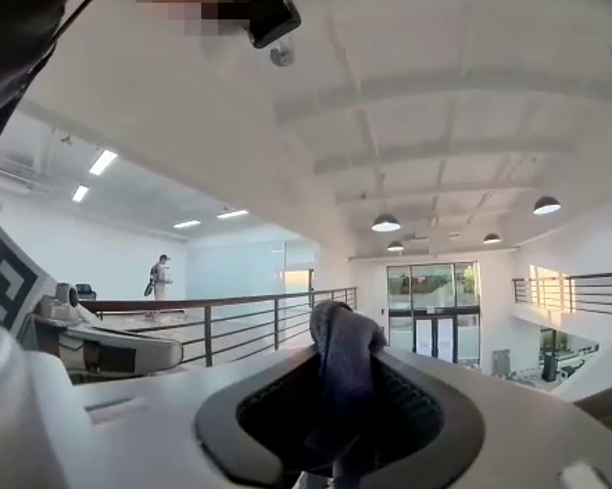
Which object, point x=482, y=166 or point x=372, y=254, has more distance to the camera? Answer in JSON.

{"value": "point x=372, y=254"}

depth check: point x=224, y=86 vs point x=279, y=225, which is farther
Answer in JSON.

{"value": "point x=279, y=225"}

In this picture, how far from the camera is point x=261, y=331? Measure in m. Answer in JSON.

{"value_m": 2.79}

